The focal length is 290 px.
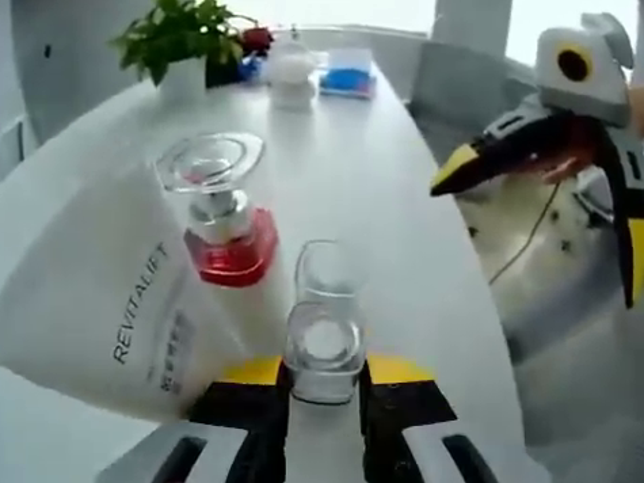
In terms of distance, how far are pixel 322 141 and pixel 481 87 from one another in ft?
3.75

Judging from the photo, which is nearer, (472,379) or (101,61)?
(472,379)

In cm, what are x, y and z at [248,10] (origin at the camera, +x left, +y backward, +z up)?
(51.7, -151.6, 166.3)

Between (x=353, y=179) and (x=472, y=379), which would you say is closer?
(x=472, y=379)

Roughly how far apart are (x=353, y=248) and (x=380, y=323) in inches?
3.48

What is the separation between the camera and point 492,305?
0.24 m

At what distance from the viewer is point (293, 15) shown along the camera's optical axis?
5.125ft

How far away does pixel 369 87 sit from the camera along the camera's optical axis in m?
0.65

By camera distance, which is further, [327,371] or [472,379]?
[472,379]

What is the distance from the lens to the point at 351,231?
0.31 meters

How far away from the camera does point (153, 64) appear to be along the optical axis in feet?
1.73

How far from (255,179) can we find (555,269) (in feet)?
5.62

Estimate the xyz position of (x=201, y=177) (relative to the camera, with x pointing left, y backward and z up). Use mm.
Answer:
(41, -89, 22)

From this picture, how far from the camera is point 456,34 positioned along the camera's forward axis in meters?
1.48

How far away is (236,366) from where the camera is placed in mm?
98

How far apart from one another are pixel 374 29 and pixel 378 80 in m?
1.22

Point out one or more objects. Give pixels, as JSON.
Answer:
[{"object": "small clear-capped bottle", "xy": [323, 341]}]

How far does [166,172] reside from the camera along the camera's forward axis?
0.09 m
